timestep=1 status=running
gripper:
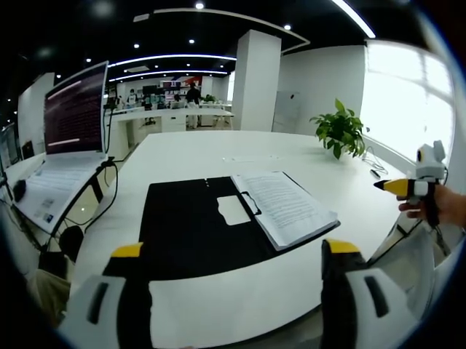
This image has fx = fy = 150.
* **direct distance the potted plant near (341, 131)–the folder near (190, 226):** 94.4 cm
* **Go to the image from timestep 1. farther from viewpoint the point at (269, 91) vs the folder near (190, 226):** the point at (269, 91)
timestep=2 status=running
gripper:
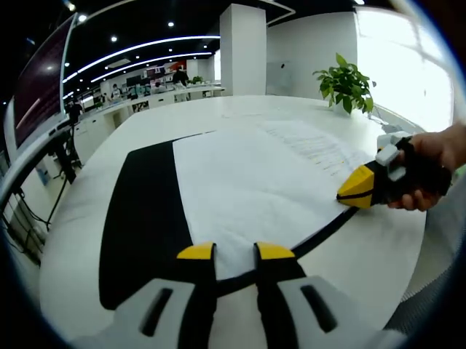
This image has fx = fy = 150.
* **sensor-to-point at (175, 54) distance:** 468.5 cm
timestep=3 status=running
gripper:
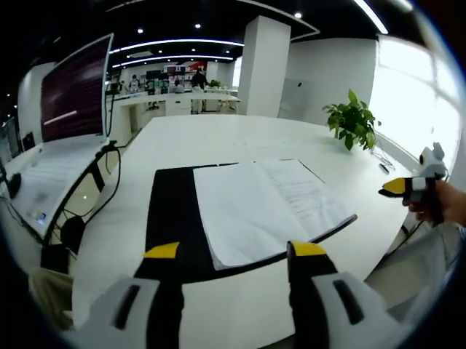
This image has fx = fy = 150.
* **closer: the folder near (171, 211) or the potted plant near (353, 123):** the folder
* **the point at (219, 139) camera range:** 64.4 cm
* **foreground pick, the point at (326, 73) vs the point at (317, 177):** the point at (317, 177)
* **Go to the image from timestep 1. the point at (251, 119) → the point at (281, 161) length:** 246.3 cm
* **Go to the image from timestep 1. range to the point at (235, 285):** 20.4 cm
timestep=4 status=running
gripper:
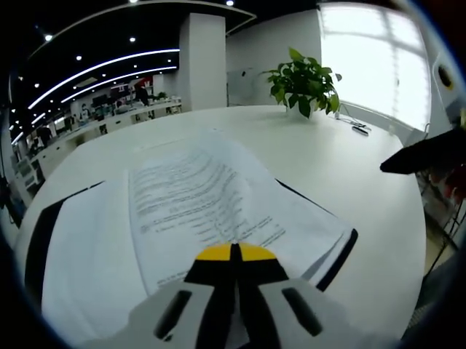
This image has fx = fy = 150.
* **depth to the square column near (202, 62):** 213.2 cm
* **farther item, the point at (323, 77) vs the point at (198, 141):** the point at (323, 77)
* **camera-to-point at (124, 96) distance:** 331.8 cm
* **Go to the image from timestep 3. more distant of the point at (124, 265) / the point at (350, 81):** the point at (350, 81)
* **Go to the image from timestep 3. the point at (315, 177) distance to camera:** 44.2 cm
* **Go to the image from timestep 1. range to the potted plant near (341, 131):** 74.2 cm
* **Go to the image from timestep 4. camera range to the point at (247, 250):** 8.9 cm
